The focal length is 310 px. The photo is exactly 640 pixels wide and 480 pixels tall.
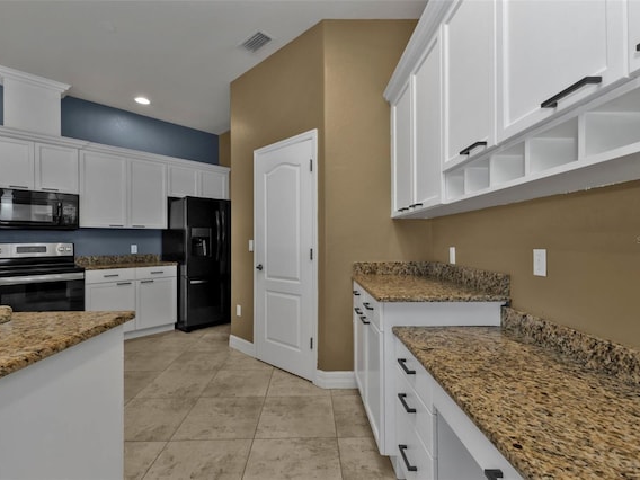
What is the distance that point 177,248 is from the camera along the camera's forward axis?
13.7ft

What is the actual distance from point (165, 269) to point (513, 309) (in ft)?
13.0

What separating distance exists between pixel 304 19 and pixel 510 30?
215 cm

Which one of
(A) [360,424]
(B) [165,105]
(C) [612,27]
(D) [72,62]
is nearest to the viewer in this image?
(C) [612,27]

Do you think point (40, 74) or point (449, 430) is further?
point (40, 74)

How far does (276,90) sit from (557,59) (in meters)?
2.67

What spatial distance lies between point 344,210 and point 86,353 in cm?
195

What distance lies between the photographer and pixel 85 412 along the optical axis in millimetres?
1021

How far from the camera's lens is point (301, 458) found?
1.73 metres

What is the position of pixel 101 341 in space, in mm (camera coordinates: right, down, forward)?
(-794, 371, 1107)

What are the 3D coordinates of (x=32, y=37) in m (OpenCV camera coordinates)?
(-2.64, -1.85, 2.78)

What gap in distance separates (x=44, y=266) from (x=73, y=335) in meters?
3.26

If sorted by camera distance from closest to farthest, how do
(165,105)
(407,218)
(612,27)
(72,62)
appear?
(612,27) < (407,218) < (72,62) < (165,105)

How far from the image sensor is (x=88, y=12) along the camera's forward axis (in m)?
2.53

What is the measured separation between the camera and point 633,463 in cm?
54

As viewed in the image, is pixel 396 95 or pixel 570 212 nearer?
pixel 570 212

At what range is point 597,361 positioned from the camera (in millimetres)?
981

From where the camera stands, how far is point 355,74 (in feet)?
8.57

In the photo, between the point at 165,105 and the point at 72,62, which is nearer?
the point at 72,62

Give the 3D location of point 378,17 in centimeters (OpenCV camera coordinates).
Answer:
(48, -186, 257)

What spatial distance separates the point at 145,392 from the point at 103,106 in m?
3.78

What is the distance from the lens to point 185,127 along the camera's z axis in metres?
4.98

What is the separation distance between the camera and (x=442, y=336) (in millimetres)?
1302
